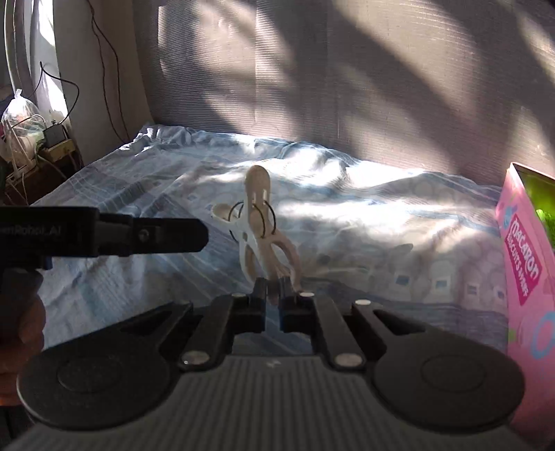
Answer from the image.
distance from camera to the blue patterned bedsheet at pixel (364, 222)?
=> 23.4 centimeters
Give an estimate of the distance between point (382, 99) and the grey ribbed headboard at pixel (330, 87).
=> 7.2 centimeters
Does point (382, 99) appear closer to the camera than point (380, 51) in this picture? Reply YES or NO.
=> NO
Judging from the image, how far is the blue patterned bedsheet at pixel (364, 222) from point (193, 106)?
=> 37.9 centimeters
Need depth of the grey ribbed headboard at pixel (330, 87) from the camera.
=> 30.5 centimeters
Distance of point (243, 276) from the lens?
=> 18.9 centimeters
Please give distance of point (233, 58) from point (457, 65).
=> 31.7 centimeters
What is the range offset of point (193, 106) behind point (457, 65)?
=> 23.7 centimeters
